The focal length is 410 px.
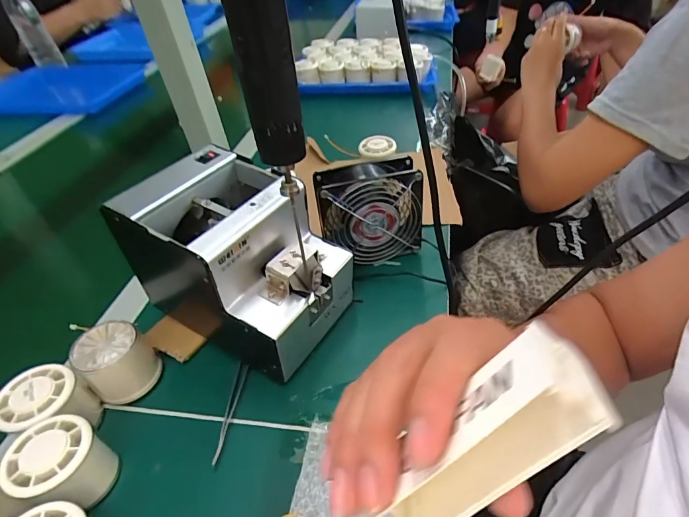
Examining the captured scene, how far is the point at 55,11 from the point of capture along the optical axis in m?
1.38

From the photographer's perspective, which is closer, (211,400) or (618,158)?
(211,400)

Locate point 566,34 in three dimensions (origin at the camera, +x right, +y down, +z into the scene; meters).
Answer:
(0.411, -0.414, 0.722)

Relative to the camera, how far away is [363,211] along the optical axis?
18.14 inches

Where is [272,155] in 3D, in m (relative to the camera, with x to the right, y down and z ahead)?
(-0.047, -0.070, 0.284)

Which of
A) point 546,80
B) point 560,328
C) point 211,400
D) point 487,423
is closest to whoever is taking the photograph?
point 487,423

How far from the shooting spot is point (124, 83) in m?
1.12

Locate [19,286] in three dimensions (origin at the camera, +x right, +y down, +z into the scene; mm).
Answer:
(-662, 57, 911)

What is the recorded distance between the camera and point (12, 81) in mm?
1141

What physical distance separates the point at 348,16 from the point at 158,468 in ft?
7.63

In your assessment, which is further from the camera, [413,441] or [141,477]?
[141,477]

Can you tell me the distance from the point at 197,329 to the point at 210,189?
14.5 centimetres

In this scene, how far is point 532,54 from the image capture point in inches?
27.65

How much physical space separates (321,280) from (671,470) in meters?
0.30

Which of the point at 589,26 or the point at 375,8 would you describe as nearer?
the point at 589,26

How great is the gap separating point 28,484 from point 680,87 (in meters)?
0.72

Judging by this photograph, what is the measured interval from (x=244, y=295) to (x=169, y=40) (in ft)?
1.17

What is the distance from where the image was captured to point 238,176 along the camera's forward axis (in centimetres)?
43.7

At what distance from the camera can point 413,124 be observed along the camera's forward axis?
0.89 m

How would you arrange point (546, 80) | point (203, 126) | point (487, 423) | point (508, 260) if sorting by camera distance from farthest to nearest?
point (508, 260)
point (546, 80)
point (203, 126)
point (487, 423)

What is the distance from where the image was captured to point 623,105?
0.48m

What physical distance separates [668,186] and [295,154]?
24.46 inches

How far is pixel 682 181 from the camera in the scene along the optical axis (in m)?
0.57
